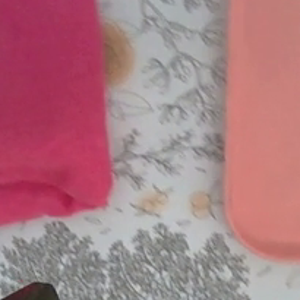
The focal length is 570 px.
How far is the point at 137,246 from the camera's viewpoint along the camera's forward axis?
1.097 feet

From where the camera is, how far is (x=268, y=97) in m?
0.338

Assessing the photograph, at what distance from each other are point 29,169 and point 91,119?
42mm

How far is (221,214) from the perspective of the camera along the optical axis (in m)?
0.333

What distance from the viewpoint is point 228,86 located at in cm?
33.8

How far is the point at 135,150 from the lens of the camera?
0.343m

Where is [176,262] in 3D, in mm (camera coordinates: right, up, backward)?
(16, -66, -331)

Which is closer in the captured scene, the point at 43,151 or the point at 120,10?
the point at 43,151

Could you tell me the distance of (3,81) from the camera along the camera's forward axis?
12.33 inches

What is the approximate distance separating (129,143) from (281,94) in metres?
0.094

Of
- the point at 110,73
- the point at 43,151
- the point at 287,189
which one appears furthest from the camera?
the point at 110,73

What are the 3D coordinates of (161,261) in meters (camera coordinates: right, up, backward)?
(0.007, -0.065, -0.332)

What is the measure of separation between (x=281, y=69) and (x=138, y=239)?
0.428 feet

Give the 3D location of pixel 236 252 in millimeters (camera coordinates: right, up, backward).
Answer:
(51, -60, -329)

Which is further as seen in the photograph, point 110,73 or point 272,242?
point 110,73

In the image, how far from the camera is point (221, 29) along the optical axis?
34.9 centimetres

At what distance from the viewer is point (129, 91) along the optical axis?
34.8cm

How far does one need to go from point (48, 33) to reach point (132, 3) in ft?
0.189

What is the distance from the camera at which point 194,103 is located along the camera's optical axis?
13.54 inches

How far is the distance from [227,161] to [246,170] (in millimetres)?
13

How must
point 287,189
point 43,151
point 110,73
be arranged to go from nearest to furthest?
point 43,151
point 287,189
point 110,73

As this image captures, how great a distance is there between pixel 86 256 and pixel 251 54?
0.152 metres
